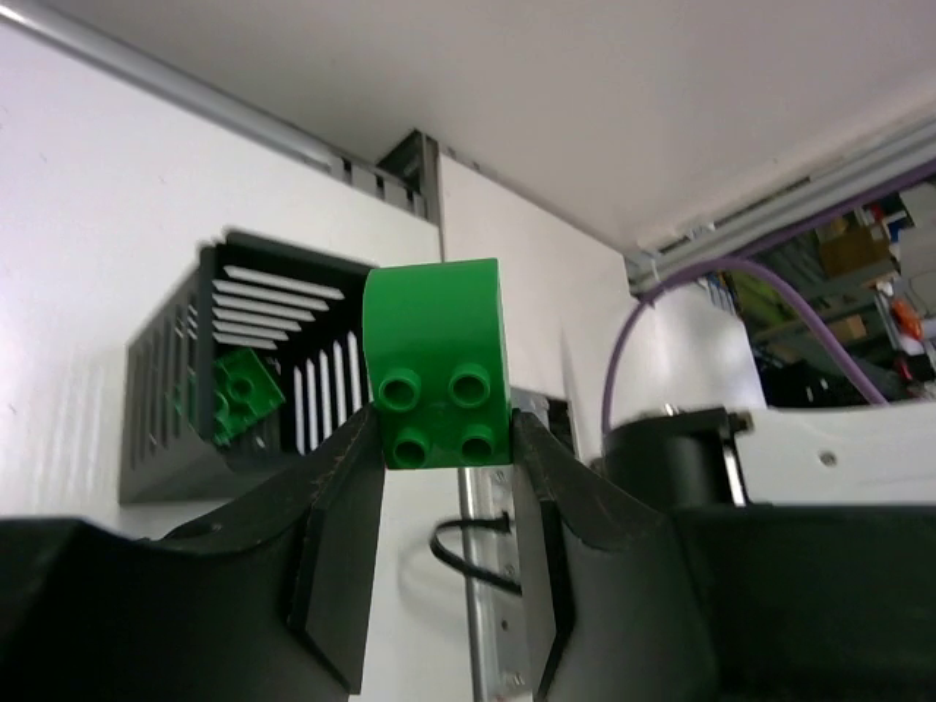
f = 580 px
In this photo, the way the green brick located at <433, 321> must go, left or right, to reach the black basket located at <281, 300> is left.
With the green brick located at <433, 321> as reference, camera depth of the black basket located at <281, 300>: farther.
